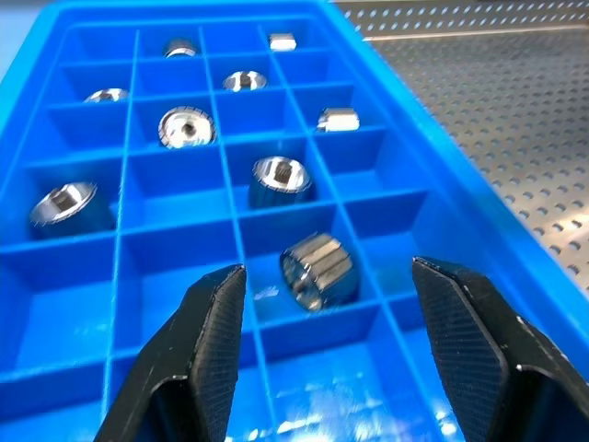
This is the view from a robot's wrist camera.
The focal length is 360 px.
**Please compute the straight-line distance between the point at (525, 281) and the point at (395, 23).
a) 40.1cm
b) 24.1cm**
a

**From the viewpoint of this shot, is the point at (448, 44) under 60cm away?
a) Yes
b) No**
a

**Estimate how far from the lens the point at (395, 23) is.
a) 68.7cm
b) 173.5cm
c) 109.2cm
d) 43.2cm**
d

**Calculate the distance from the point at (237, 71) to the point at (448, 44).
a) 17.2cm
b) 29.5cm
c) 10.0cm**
b

